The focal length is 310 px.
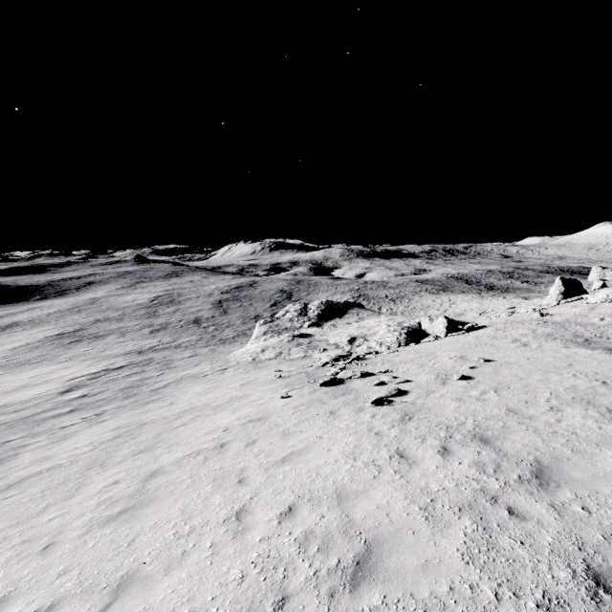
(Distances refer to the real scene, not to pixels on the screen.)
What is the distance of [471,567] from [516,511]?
1.61 meters

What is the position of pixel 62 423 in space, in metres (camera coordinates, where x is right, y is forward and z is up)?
(-13.09, 16.45, -6.30)

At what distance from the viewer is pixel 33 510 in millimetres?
8164

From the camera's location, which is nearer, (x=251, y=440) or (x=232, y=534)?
(x=232, y=534)

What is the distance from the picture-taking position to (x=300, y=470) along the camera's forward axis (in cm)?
788

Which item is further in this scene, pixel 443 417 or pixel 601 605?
pixel 443 417

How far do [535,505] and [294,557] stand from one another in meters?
4.33

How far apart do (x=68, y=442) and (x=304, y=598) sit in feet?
45.4

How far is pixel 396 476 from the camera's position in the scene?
6922mm

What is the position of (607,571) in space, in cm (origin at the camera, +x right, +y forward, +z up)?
(409, 414, -359)

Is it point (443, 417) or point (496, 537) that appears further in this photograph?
point (443, 417)

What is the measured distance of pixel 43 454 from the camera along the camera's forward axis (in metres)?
12.3

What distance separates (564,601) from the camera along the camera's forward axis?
3.83m

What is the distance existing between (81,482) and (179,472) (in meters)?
3.23

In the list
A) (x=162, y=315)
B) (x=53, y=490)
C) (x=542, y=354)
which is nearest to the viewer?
(x=53, y=490)

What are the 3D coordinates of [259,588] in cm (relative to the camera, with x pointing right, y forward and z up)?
(-70, 460, -425)

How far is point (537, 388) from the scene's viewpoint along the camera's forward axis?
10758 millimetres

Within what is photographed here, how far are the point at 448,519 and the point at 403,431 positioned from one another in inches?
147

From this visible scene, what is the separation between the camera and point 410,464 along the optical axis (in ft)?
24.1

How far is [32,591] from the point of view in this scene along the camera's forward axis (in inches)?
211

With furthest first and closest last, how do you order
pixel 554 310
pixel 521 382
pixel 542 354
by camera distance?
pixel 554 310 → pixel 542 354 → pixel 521 382

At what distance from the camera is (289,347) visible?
3186 cm

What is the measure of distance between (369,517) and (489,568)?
199 centimetres
